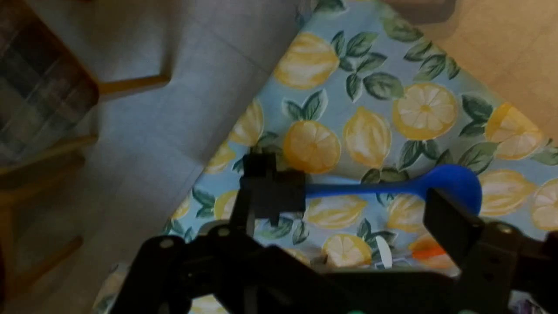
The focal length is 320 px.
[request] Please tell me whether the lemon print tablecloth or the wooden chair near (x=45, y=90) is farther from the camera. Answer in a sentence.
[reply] Checking the lemon print tablecloth against the wooden chair near (x=45, y=90), the farther from the camera turns out to be the wooden chair.
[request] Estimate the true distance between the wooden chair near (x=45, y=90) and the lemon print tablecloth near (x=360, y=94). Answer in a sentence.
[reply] The wooden chair near (x=45, y=90) and the lemon print tablecloth near (x=360, y=94) sit about 75.0 cm from each other.
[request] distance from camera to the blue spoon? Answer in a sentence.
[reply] The blue spoon lies at roughly 39.5 cm from the camera.
